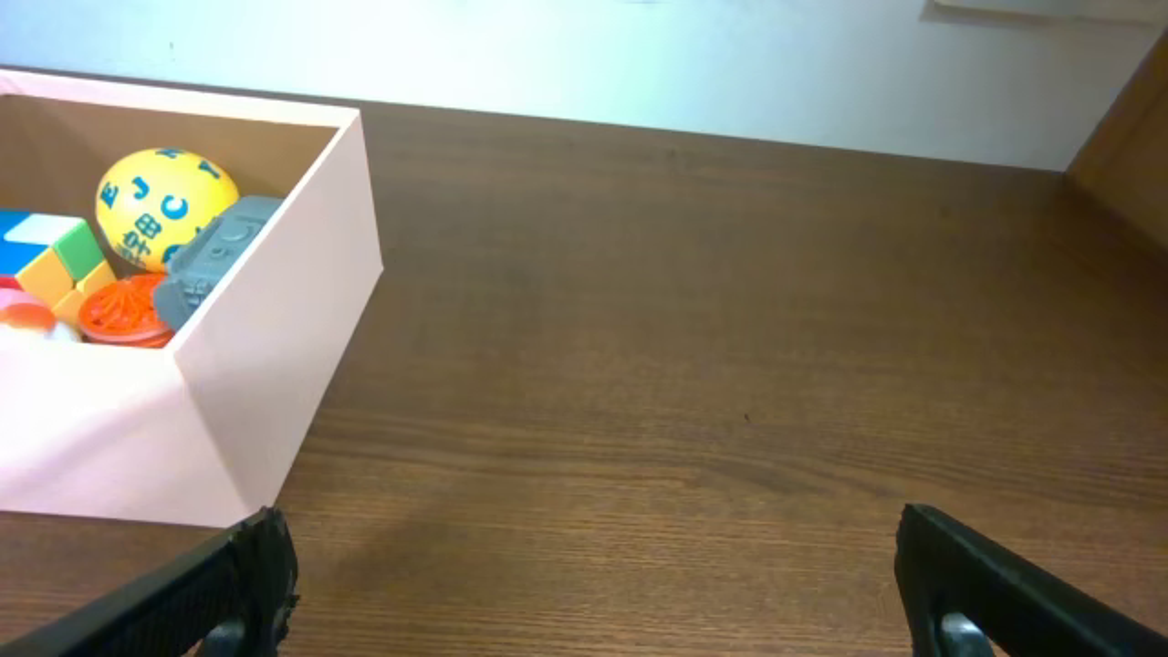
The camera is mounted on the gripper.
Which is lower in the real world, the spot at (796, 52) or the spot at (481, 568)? The spot at (481, 568) is lower.
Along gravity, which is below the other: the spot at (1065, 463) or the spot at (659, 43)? It's the spot at (1065, 463).
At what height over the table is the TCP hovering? I'd estimate 14.7 centimetres.
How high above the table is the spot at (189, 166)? Its height is 8.0 centimetres.
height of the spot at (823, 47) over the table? It's 9.3 centimetres up.
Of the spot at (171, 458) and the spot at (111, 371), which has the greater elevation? The spot at (111, 371) is higher.
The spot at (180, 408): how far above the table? It's 8.0 centimetres up.
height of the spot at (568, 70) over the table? It's 4.6 centimetres up.
